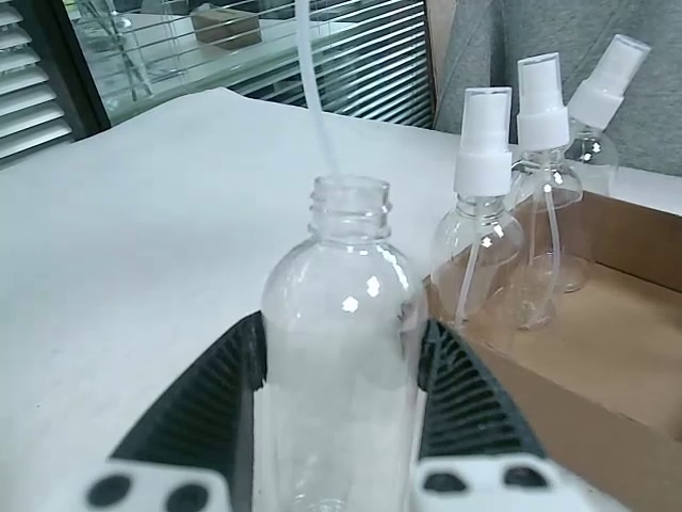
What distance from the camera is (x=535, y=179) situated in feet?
0.770

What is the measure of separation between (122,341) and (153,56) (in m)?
0.580

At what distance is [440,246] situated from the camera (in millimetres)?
216

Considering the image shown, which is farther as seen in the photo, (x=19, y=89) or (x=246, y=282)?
(x=19, y=89)

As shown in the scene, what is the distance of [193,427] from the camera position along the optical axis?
8.7cm

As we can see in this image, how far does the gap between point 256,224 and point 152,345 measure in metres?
0.146

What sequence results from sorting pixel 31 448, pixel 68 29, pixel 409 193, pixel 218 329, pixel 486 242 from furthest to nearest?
pixel 68 29
pixel 409 193
pixel 218 329
pixel 31 448
pixel 486 242

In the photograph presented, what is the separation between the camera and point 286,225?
417 millimetres

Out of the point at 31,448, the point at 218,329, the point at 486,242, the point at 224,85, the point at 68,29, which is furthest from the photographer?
the point at 224,85

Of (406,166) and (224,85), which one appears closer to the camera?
(406,166)

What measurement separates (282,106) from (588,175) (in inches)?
20.08

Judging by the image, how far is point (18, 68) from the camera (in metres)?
0.592

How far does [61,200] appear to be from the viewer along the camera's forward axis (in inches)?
19.61

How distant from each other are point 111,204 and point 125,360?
0.763ft

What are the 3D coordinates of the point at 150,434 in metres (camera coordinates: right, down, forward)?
(-0.034, 0.030, 0.082)

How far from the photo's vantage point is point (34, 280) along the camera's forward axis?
1.258 ft

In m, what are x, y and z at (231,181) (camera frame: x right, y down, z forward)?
(-0.124, -0.077, 0.497)

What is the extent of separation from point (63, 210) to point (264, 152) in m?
0.214

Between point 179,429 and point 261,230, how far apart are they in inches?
13.22

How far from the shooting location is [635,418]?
236 mm

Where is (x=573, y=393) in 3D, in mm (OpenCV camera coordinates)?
(88, 54, 191)

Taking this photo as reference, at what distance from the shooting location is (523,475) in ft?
0.255

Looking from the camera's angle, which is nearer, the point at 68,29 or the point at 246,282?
the point at 246,282
